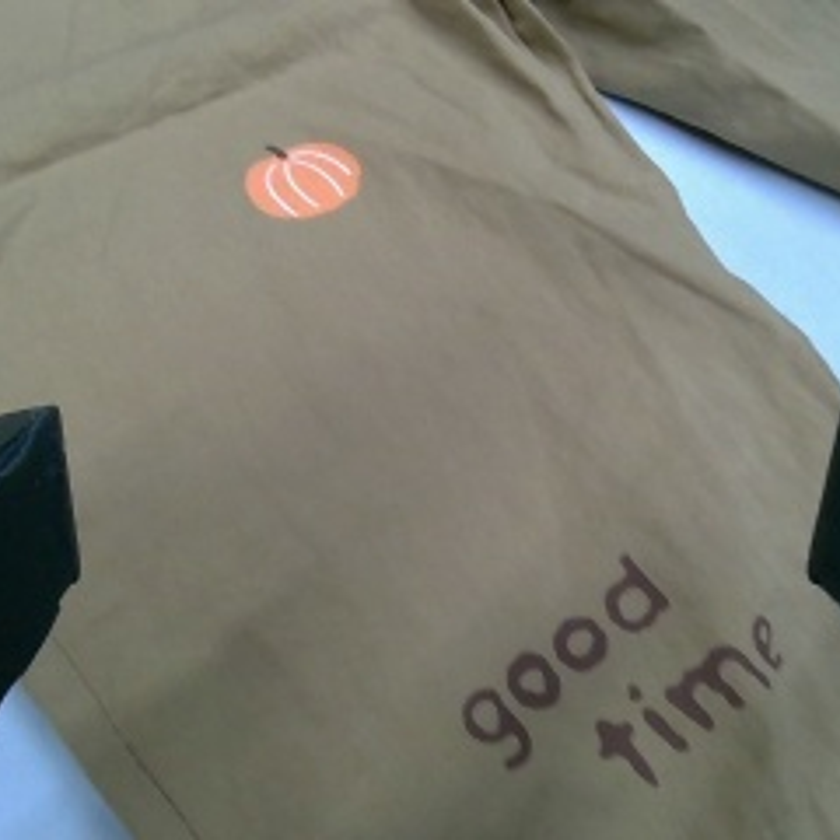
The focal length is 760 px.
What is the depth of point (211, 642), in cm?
12.5
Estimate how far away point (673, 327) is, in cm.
16.8
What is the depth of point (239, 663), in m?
0.124
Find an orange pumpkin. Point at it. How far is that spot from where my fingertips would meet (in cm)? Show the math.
Where the fingertips would meet: at (450, 471), depth ≈ 11.4 cm
Orange pumpkin: at (302, 180), depth ≈ 18.2 cm
Forward = object depth - fingertip depth = 18.2 - 11.4 = 6.8 cm
Right of the fingertips ≈ -2.9 cm
Down from the fingertips ≈ -6.5 cm
Total distance = √(forward² + right² + down²) = √(6.8² + (-2.9)² + (-6.5)²) = 9.8 cm
